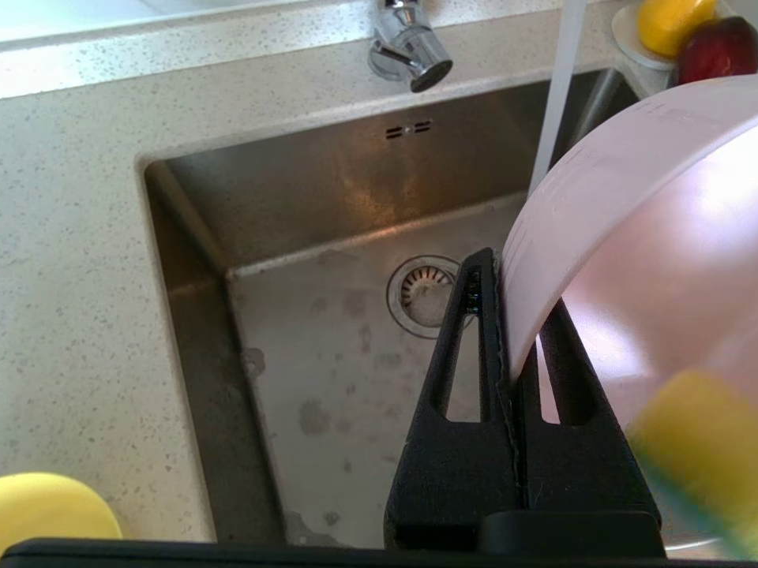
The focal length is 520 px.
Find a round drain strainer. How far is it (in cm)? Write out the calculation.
Location: (422, 281)
Edge pixels: (407, 330), (429, 255)
Size in the image = √((429 - 407)² + (330 - 255)²) = 78 px
Actual size ≈ 9.7 cm
Depth = focal length × actual size / size in the image = 520 × 9.7 / 78 = 64.7 cm
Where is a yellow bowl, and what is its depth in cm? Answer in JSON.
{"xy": [19, 507], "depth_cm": 28.7}
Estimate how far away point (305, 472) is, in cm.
51.4
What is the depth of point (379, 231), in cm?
62.6
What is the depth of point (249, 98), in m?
0.457
